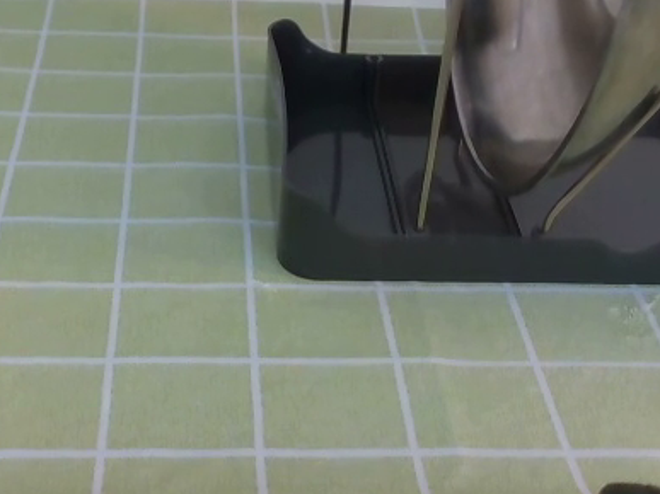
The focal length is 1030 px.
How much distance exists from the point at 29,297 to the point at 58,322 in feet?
0.062

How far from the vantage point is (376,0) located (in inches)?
23.70

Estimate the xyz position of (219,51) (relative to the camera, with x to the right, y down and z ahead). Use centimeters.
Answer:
(-5.8, -10.3, 54.6)

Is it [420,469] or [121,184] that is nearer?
[420,469]

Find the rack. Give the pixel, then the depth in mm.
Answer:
(534, 241), 392 mm

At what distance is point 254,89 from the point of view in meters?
0.517

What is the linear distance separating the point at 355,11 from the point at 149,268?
261 mm

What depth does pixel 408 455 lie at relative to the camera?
12.93 inches

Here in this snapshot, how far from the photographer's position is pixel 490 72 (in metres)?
0.430

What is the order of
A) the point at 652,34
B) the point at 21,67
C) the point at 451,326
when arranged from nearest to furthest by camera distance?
the point at 652,34
the point at 451,326
the point at 21,67

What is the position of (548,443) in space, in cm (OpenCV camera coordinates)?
(7.1, 6.4, 33.8)

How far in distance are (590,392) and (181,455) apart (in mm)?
143

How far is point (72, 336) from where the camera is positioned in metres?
0.360

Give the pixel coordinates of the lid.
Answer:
[577, 29]

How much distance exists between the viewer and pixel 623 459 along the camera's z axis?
0.335 metres

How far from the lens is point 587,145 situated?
337 millimetres

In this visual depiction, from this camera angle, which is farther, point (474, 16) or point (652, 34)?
point (474, 16)

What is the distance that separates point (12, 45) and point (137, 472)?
0.988 ft

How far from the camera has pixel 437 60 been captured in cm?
50.3
